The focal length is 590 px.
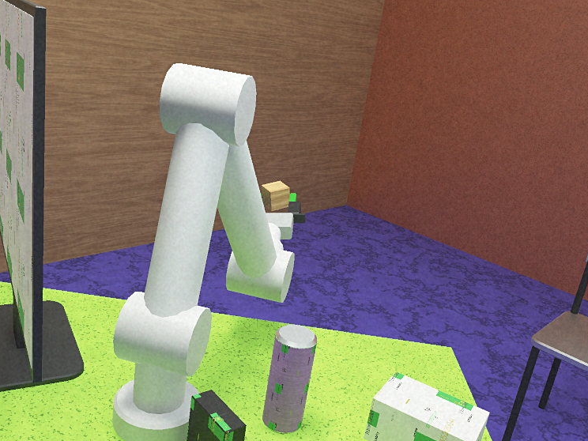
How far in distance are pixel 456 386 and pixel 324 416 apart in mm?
244

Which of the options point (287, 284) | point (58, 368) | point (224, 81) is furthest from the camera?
point (287, 284)

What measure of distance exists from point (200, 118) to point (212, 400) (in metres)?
0.32

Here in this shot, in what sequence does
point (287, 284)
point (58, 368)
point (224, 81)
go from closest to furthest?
1. point (224, 81)
2. point (58, 368)
3. point (287, 284)

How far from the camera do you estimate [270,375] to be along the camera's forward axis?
2.420ft

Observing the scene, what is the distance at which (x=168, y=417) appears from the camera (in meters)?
0.70

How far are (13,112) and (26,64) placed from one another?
13.4cm

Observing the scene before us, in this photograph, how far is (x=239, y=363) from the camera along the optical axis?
0.89 metres

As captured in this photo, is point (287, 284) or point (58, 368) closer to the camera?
point (58, 368)

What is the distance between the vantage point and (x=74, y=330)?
90.5 cm

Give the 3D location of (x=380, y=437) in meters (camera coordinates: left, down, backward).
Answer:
(-0.111, 0.279, -0.752)

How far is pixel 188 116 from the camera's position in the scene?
0.66 metres

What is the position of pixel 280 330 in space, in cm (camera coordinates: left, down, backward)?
(1.6, 13.8, -73.1)

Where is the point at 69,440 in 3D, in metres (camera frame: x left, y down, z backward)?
(0.262, 0.257, -0.685)

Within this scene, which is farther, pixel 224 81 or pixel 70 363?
pixel 70 363

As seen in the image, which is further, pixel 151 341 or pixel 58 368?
pixel 58 368

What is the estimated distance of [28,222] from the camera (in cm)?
55.6

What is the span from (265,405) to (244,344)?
19.6 centimetres

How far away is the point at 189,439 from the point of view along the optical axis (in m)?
0.68

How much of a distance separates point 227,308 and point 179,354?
2.30 meters

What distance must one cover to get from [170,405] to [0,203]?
0.41 metres

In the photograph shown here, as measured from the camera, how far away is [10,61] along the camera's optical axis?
0.65 metres

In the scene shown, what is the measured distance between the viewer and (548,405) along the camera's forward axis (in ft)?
8.33
